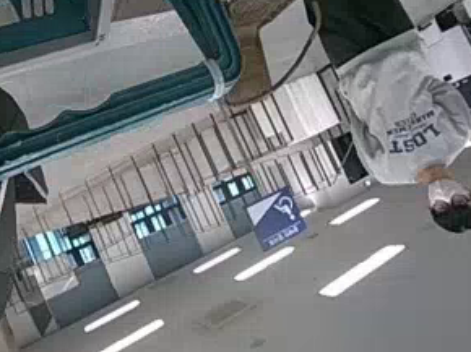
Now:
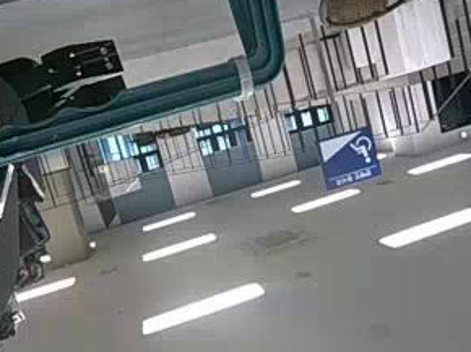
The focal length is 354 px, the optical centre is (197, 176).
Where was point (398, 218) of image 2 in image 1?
[332, 267]
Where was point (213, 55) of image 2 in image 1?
[135, 142]
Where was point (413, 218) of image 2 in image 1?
[344, 264]
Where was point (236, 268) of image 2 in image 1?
[189, 351]
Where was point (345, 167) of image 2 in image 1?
[274, 228]
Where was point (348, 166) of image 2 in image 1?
[276, 226]
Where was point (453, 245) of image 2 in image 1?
[383, 283]
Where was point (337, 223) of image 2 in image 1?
[279, 283]
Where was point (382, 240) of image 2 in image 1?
[322, 291]
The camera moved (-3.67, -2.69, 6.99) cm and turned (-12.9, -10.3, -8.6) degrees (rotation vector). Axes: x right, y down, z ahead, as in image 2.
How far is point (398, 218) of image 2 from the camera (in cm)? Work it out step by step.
Same point in image 1: (332, 267)
Lens distortion: small
Without the rotation = (332, 267) rotated by (12.9, 10.3, 8.6) degrees = (393, 214)
Parallax in x = 393 - 398 = -5 px, too small to triangulate
Depth by eye ≈ 400.9 cm
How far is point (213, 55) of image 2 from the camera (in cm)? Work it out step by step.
Same point in image 1: (135, 142)
Lens distortion: small
Without the rotation = (135, 142) rotated by (12.9, 10.3, 8.6) degrees = (210, 55)
Parallax in x = 210 - 213 = -3 px, too small to triangulate
Depth by eye ≈ 368.0 cm
